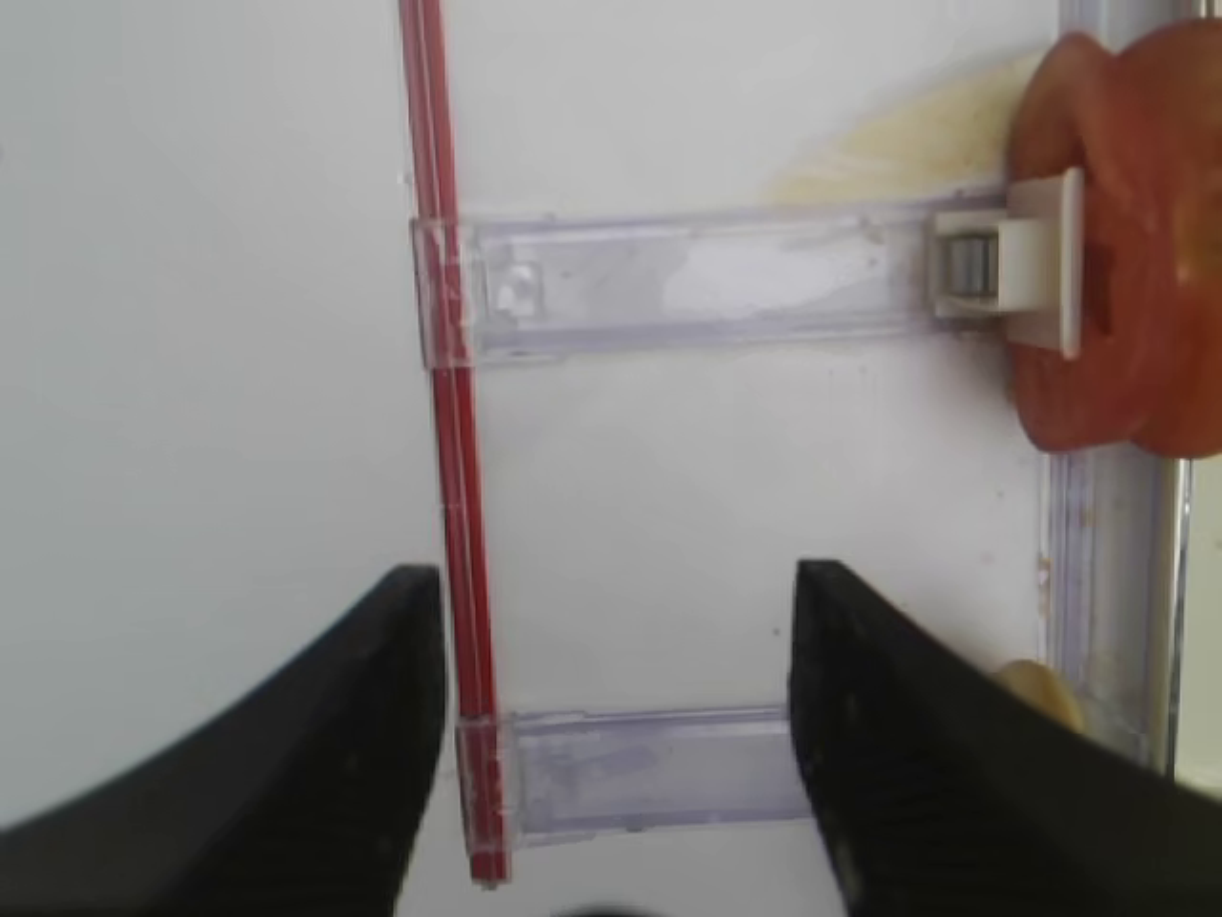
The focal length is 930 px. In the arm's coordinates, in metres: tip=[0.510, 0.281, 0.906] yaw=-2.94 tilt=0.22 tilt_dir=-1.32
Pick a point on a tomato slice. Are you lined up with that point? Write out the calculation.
Tomato slice: pixel (1083, 115)
Spot straight below the gripper: (618, 435)
Gap right in the picture ≈ 0.097 m
Gap up in the picture ≈ 0.075 m
Picture right, in the arm's axes = (cos(yaw), sin(yaw)) = (cos(-2.94), sin(-2.94)) = (-0.980, -0.200)
Picture up, in the arm's axes = (-sin(yaw), cos(yaw)) = (0.200, -0.980)
Move = gap right × picture right + gap up × picture up = 0.097 × (-0.980, -0.200) + 0.075 × (0.200, -0.980) = (-0.080, -0.093) m
Goal = tip + move = (0.510, 0.281) + (-0.080, -0.093) = (0.430, 0.188) m
Length of the move = √((-0.080)² + (-0.093)²) = 0.123 m
Lined up (within 0.02 m)? 0.123 ≥ 0.02, so no
